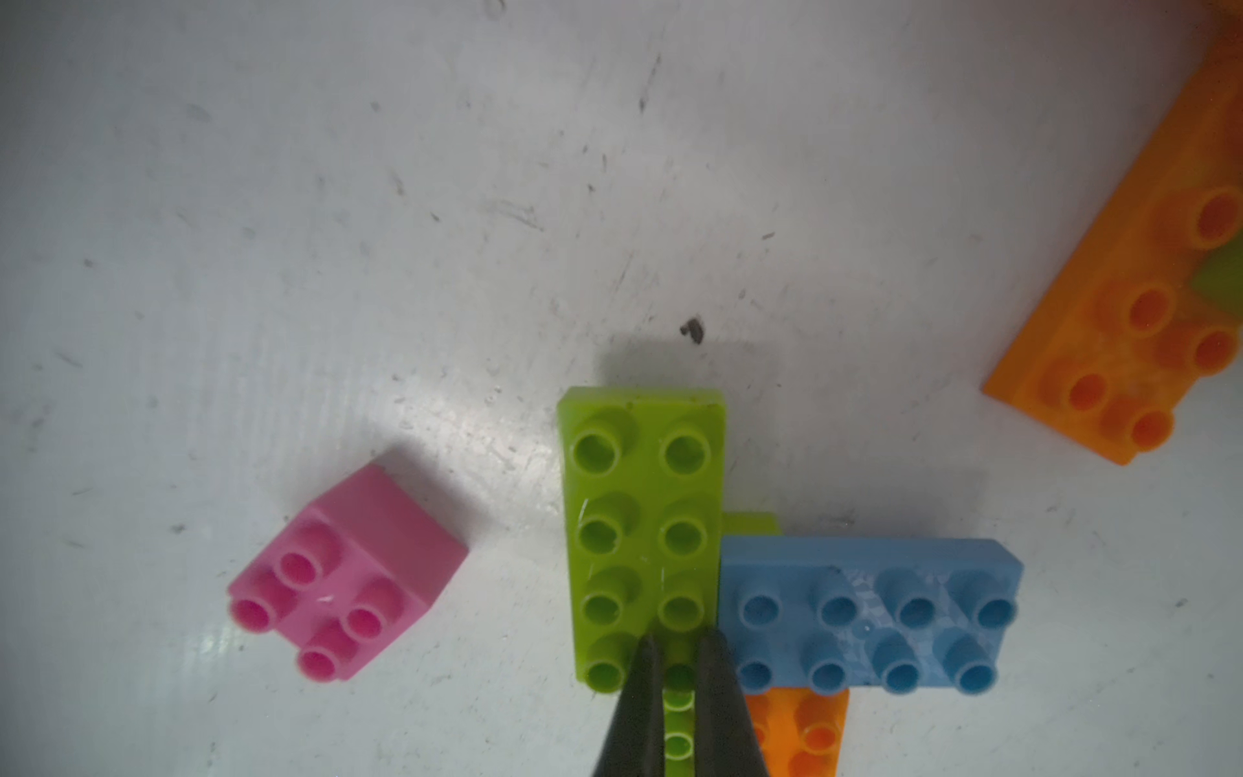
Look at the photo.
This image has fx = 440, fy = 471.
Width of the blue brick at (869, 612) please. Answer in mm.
Around 31 mm.
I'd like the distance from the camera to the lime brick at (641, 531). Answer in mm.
Around 82 mm.
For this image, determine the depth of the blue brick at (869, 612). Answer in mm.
Around 89 mm.
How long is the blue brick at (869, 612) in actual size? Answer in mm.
Around 61 mm.
